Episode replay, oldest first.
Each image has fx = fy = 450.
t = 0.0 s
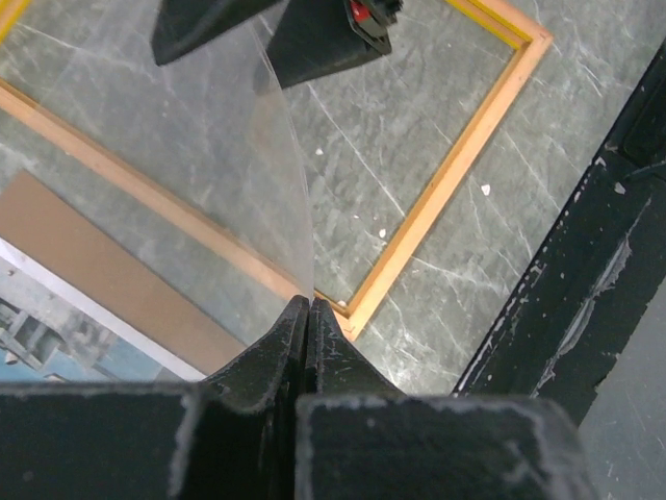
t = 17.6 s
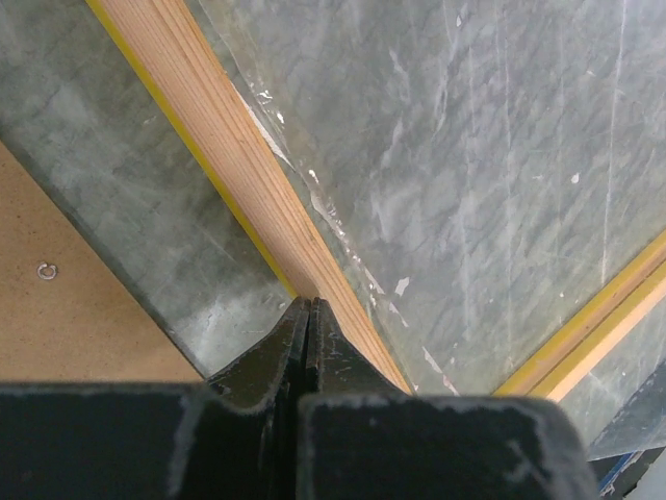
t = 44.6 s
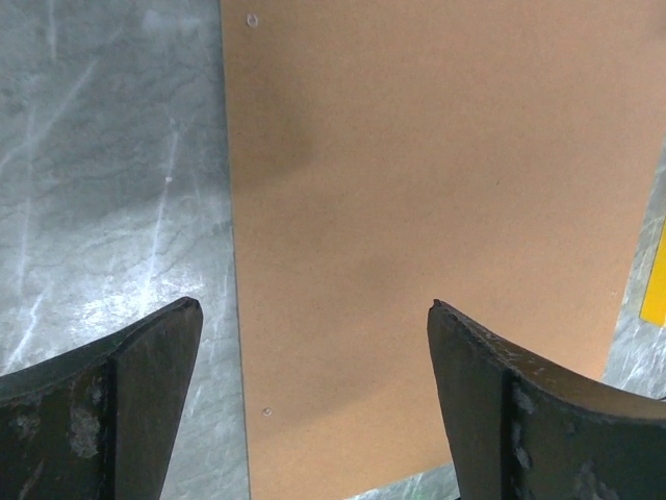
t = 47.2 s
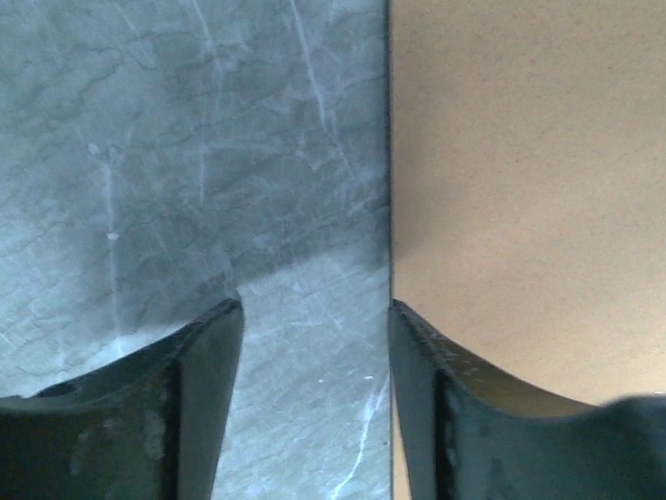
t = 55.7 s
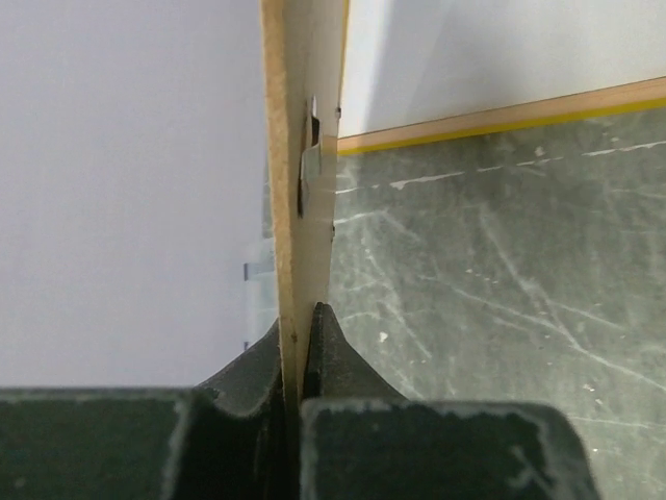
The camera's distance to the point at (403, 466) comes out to 3 centimetres.
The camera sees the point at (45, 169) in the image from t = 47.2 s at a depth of 11 centimetres.
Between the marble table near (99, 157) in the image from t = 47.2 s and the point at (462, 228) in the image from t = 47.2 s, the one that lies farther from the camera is the point at (462, 228) in the image from t = 47.2 s.
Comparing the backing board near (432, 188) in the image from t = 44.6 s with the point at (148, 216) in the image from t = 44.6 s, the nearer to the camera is the point at (148, 216) in the image from t = 44.6 s.
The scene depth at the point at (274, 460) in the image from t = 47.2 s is 20 centimetres.
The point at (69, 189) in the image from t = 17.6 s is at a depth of 12 centimetres.
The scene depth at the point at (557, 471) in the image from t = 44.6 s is 7 centimetres.
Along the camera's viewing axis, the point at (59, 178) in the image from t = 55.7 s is 55 centimetres out.
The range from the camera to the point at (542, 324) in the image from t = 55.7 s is 39 centimetres.
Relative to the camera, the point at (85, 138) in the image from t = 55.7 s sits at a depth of 57 centimetres.
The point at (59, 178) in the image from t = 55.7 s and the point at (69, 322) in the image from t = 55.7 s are 18 centimetres apart.
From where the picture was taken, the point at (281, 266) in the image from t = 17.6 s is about 16 centimetres away.
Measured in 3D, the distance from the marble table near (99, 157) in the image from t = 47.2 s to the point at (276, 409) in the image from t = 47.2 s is 12 centimetres.
